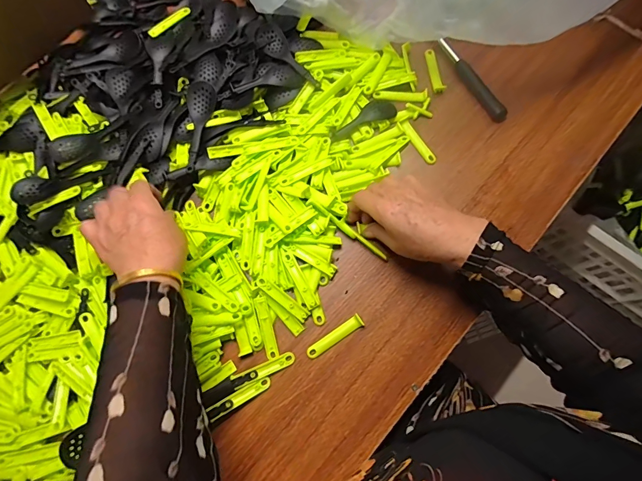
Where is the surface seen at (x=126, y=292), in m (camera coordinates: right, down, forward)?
(-0.179, 0.048, 0.339)

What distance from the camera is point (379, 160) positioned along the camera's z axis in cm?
49.6

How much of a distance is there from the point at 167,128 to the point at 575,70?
56.5 centimetres

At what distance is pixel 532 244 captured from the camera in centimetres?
46.5

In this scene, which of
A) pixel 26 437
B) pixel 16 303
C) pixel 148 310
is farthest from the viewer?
pixel 16 303

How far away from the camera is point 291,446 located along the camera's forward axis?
41.6cm

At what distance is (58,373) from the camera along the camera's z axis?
0.424 m

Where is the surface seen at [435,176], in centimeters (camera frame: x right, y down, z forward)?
(15.4, -8.6, 49.4)

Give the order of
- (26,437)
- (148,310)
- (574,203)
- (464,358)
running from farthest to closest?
1. (464,358)
2. (574,203)
3. (26,437)
4. (148,310)

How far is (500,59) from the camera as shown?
514 mm

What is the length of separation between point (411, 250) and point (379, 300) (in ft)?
0.302

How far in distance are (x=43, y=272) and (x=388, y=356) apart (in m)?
0.436

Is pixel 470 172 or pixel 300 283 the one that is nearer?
pixel 300 283

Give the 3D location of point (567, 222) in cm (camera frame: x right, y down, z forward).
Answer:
(52.0, -3.8, 77.3)

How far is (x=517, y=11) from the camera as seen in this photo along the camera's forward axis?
0.429 meters

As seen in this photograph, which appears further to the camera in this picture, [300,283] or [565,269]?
[565,269]

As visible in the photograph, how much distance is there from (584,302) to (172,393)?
38.6cm

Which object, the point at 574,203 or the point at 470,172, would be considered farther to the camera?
the point at 574,203

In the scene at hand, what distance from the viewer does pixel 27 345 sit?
1.453 feet

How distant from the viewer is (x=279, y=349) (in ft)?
1.446

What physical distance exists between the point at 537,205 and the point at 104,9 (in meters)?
0.700

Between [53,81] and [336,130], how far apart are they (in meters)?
0.410

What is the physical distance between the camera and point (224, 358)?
438 millimetres
